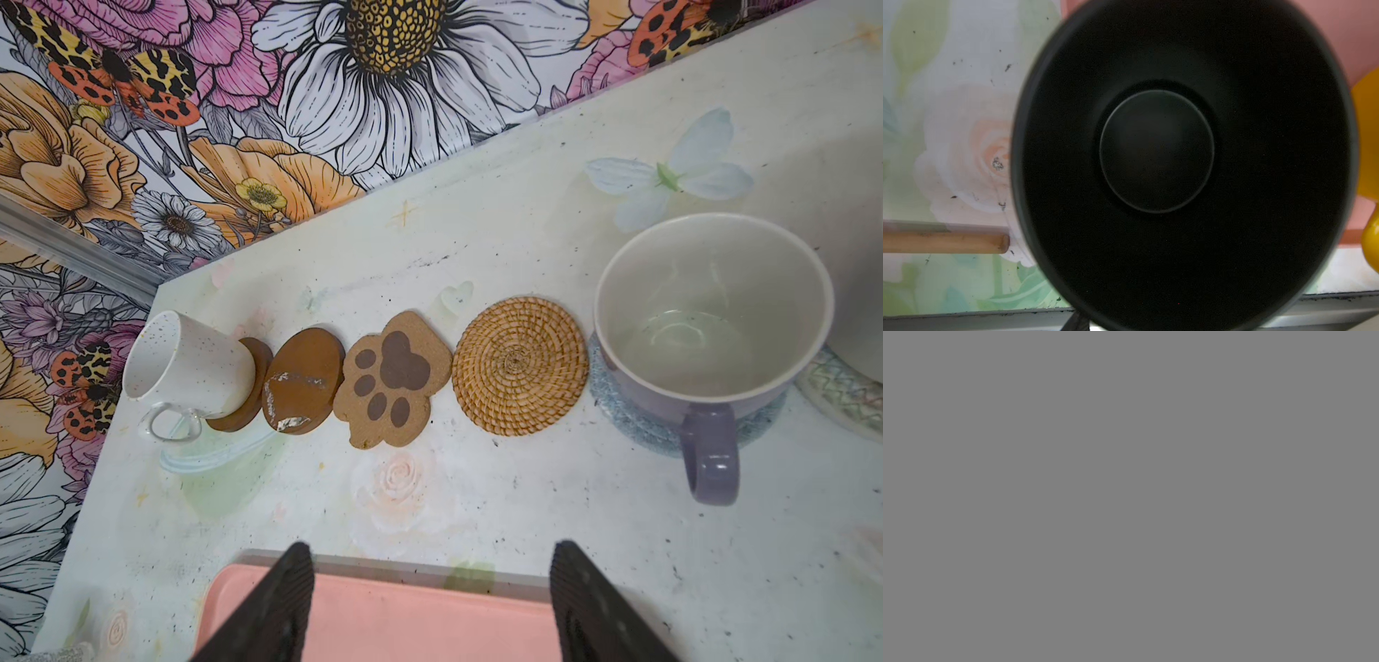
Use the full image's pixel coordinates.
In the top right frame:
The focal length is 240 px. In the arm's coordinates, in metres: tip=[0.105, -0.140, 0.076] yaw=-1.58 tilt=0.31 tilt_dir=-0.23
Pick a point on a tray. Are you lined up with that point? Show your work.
Tray: at (1362, 12)
Spot straight below the gripper: (1141, 251)
Gap right in the image ≈ 0.132 m
Gap up in the image ≈ 0.139 m
Image right, in the arm's axes = (cos(yaw), sin(yaw)) = (cos(-1.58), sin(-1.58)) = (-0.009, -1.000)
Image up, in the arm's axes = (-sin(yaw), cos(yaw)) = (1.000, -0.009)
Move = gap right · image right + gap up · image up = 0.132 · (-0.009, -1.000) + 0.139 · (1.000, -0.009) = (0.138, -0.133) m
Goal = tip + move = (0.105, -0.140) + (0.138, -0.133) = (0.243, -0.273) m
Length of the move = √(0.138² + (-0.133)²) = 0.192 m
Lined up (within 0.02 m)? 0.192 ≥ 0.02, so no
